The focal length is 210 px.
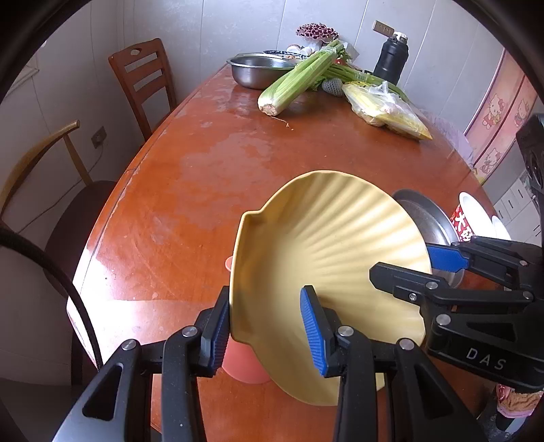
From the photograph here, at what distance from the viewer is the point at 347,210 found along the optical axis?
146 millimetres

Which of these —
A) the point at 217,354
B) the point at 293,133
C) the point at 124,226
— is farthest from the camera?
the point at 293,133

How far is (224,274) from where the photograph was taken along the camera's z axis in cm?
16.1

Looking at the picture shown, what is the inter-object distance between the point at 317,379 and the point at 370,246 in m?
0.100

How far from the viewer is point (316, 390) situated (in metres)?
0.091

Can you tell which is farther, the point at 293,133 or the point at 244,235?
the point at 293,133

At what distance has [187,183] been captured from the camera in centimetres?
20.8

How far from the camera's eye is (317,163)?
9.88 inches

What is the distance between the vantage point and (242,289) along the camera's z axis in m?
0.115

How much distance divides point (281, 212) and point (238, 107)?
0.289 m

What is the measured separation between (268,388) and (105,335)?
136mm

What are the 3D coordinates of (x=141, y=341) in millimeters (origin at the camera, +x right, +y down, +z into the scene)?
(-98, 79, 123)

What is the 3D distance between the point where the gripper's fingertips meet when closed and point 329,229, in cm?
6.1

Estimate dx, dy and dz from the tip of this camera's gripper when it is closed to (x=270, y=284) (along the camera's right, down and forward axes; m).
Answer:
(0.001, -0.005, -0.002)

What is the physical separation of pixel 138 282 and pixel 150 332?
44 mm

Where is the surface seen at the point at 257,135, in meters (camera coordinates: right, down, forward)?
(-0.018, -0.143, 0.269)

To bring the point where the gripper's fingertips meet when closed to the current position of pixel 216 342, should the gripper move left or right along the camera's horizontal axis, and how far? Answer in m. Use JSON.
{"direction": "left", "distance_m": 0.021}

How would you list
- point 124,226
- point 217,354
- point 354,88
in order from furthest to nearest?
point 354,88 → point 124,226 → point 217,354

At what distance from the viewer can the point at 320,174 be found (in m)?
0.139

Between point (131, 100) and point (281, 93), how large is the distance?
2.462 feet

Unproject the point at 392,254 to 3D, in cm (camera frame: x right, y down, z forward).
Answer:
(9.2, 1.3, 13.8)

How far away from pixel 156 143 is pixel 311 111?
285mm

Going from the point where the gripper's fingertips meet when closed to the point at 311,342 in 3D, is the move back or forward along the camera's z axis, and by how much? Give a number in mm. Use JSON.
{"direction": "back", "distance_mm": 46}

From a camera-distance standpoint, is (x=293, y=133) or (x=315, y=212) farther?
(x=293, y=133)

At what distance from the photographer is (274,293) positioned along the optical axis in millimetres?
126

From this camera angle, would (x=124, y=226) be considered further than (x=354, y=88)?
No

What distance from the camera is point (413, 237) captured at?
5.10 inches
